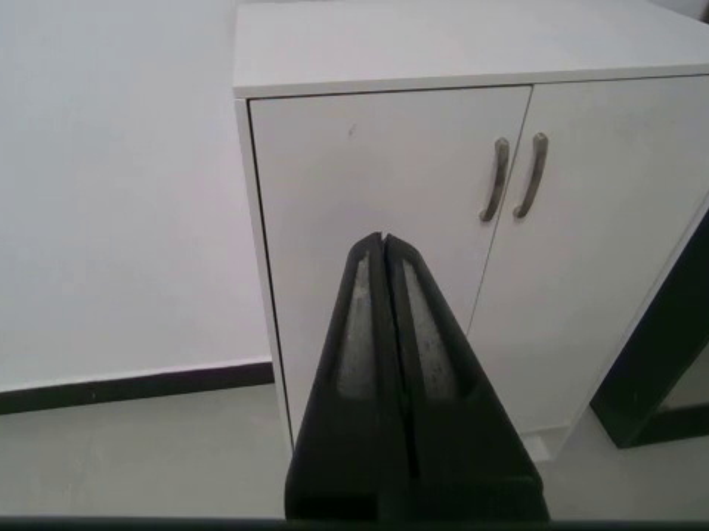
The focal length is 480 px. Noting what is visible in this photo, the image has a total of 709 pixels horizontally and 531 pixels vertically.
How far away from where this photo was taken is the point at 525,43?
18.64 inches

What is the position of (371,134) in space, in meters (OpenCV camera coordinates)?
(0.015, -0.115, 0.428)

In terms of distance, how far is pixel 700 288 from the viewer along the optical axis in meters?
0.75

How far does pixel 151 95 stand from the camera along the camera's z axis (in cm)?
65.5

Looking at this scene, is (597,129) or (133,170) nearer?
(597,129)

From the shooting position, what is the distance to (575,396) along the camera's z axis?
2.667 ft

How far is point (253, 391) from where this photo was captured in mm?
1065

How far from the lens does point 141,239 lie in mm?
793

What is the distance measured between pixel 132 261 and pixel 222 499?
1.564ft

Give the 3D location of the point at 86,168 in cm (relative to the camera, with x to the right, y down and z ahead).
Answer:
(-39.5, -14.3, 70.4)

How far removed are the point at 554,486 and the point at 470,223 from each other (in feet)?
2.28

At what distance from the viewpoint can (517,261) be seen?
573mm

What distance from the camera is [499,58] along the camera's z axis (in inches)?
17.23

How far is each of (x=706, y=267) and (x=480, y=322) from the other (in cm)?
38.8

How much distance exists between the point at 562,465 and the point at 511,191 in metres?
0.74

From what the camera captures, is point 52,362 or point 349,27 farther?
point 52,362

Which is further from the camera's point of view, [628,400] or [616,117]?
[628,400]

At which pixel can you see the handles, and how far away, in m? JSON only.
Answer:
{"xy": [536, 176], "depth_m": 0.486}
